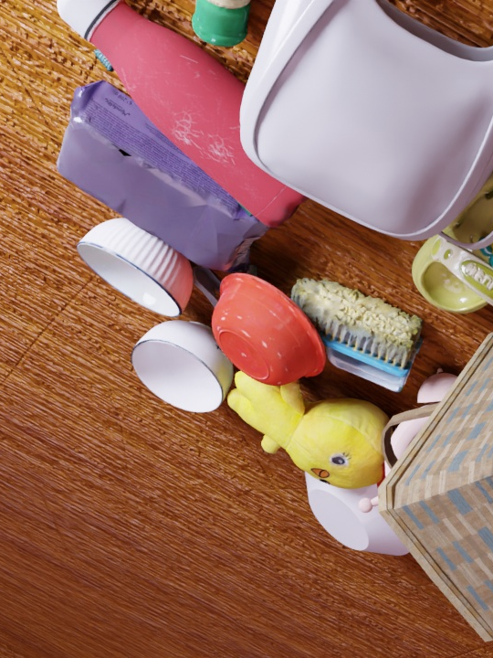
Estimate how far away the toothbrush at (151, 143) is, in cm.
70.8
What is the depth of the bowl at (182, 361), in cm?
93.2
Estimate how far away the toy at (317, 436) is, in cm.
89.9
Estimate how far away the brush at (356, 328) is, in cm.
80.6
